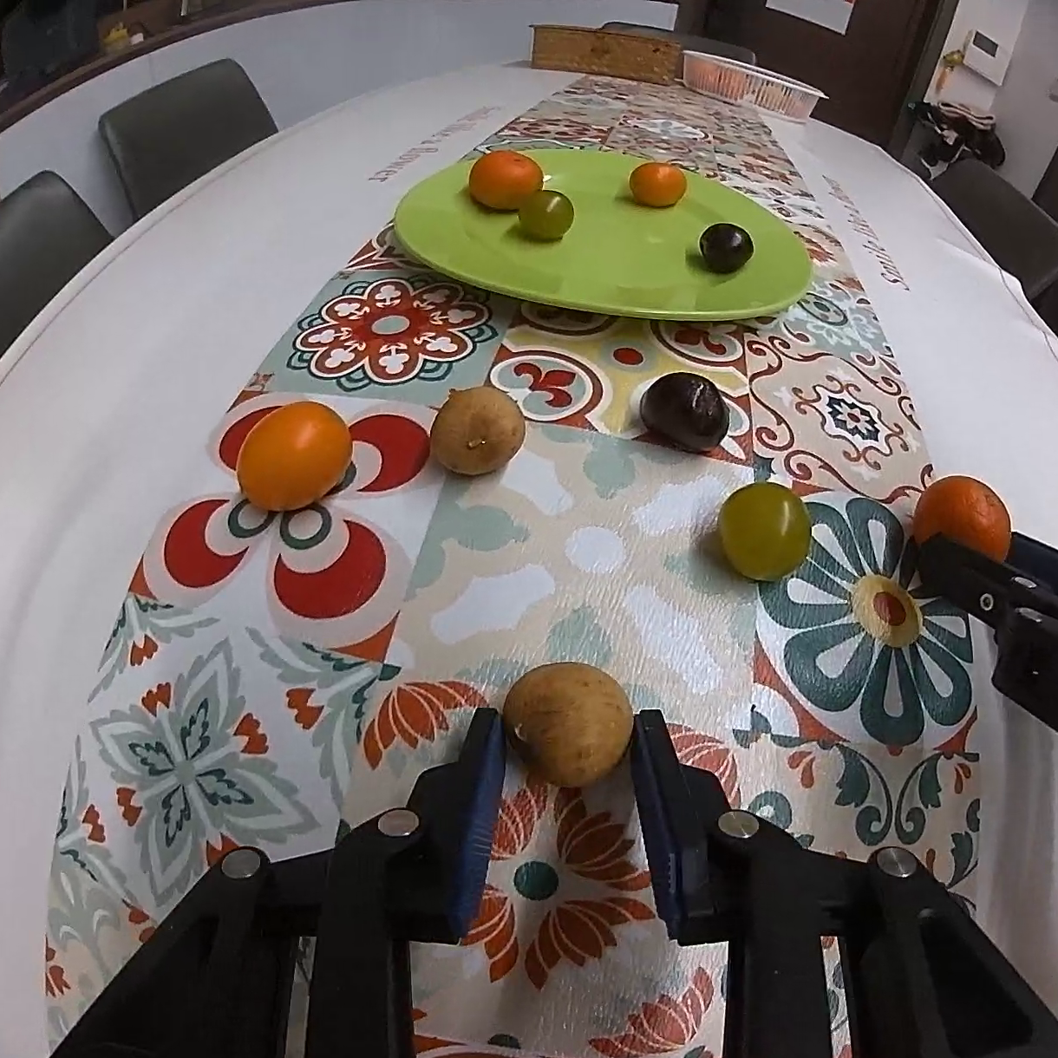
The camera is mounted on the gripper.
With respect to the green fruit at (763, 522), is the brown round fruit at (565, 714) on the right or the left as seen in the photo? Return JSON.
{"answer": "left"}

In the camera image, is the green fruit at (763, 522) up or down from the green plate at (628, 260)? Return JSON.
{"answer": "down"}

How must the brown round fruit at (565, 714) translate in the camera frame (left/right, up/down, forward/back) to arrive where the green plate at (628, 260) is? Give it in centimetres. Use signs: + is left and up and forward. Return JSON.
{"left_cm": -3.1, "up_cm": 18.8, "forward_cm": 11.8}

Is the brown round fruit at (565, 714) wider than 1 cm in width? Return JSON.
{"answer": true}

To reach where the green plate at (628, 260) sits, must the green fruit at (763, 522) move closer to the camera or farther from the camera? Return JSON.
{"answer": "farther"}

